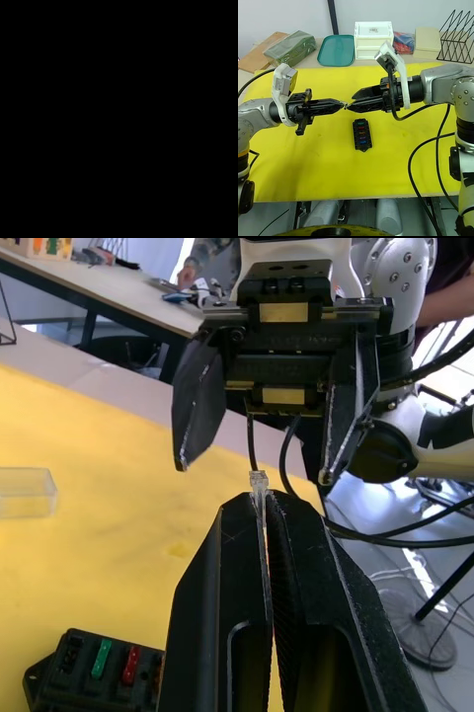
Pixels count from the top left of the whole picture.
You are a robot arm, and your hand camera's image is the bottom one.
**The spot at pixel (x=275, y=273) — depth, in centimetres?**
~15.8 cm

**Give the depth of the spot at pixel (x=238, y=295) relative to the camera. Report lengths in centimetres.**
~15.7 cm

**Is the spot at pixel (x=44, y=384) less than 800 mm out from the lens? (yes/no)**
yes

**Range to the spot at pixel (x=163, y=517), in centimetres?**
~34.4 cm

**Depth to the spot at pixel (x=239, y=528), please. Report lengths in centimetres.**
~7.7 cm

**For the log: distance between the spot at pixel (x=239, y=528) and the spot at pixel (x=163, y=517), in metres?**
~0.277 m

